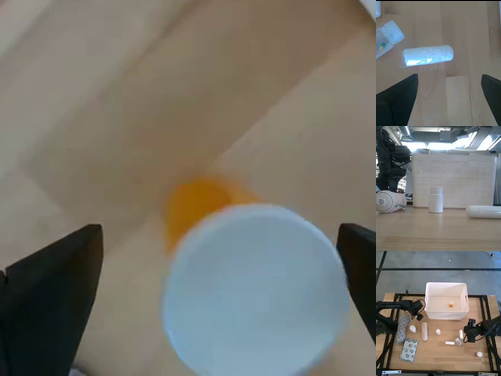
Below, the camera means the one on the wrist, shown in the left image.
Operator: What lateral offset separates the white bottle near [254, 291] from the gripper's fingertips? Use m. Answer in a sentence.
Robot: The left-right offset of the white bottle near [254, 291] with respect to the end effector is 0.006 m to the right.
